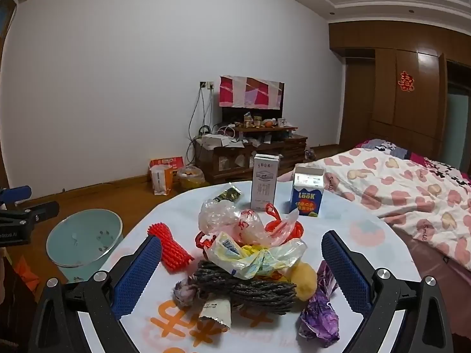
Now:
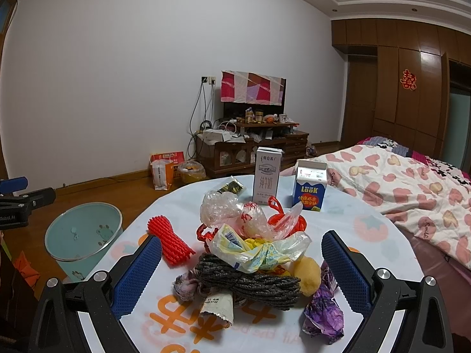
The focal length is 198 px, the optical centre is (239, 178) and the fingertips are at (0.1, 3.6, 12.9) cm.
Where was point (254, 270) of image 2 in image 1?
[251, 276]
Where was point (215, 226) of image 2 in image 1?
[213, 233]
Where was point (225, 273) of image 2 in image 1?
[222, 279]
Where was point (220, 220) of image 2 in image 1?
[218, 227]
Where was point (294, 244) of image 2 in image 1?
[290, 251]
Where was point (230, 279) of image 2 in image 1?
[227, 285]
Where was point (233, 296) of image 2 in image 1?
[231, 301]
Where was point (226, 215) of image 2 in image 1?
[224, 222]
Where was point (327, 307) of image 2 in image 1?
[323, 311]
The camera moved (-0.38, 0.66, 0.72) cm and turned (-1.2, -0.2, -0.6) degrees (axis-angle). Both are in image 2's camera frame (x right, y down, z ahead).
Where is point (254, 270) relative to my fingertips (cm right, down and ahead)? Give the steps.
Same point in image 1: (251, 276)
Lens distortion: small
With the camera's turn undone = (251, 276) rotated by (1.2, 0.2, 0.6) degrees = (251, 271)
Parallax in x = 251 - 254 = -3 px, too small to triangulate
Estimated depth ≈ 19.5 cm
Right of the camera ≈ 1.6 cm
Down from the camera ≈ 9.8 cm
From the fingertips = (right, down, depth) - fingertips = (1.6, 9.8, 19.5) - (0.1, 3.6, 12.9) = (1.5, 6.2, 6.6) cm
Between the fingers? no
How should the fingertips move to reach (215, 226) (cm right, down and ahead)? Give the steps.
Same point in image 1: (213, 233)
Lens distortion: small
With the camera's turn undone = (213, 233) rotated by (1.2, 0.2, 0.6) degrees = (213, 228)
Parallax in x = 213 - 215 = -2 px, too small to triangulate
Estimated depth ≈ 26.8 cm
Right of the camera = (x - centre x) × depth / focal length = (215 - 239) × 26.8 / 198 = -3.2 cm
Down from the camera = (y - centre y) × depth / focal length = (226 - 178) × 26.8 / 198 = 6.5 cm
From the fingertips = (right, down, depth) - fingertips = (-3.2, 6.5, 26.8) - (0.1, 3.6, 12.9) = (-3.3, 2.9, 13.9) cm
Between the fingers? no
